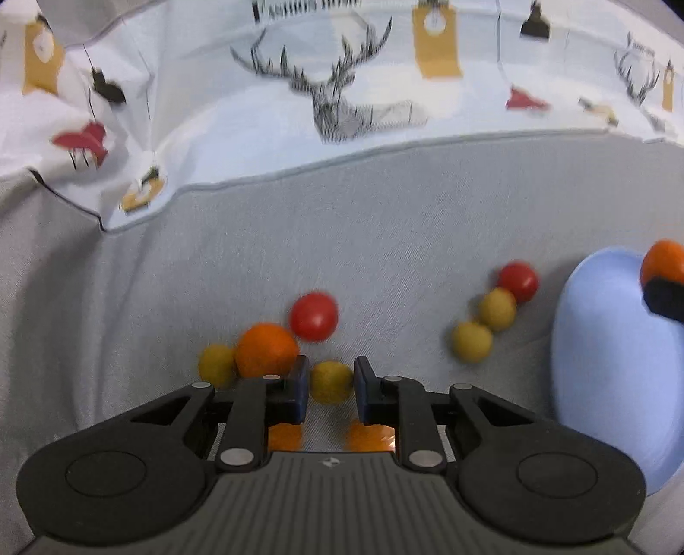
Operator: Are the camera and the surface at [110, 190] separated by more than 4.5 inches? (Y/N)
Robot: Y
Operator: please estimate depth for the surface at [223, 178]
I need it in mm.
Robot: I'd say 278 millimeters.
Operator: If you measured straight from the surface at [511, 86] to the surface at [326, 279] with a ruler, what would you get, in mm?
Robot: Roughly 374 millimeters in a straight line.
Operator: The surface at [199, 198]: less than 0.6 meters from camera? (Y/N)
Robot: Y
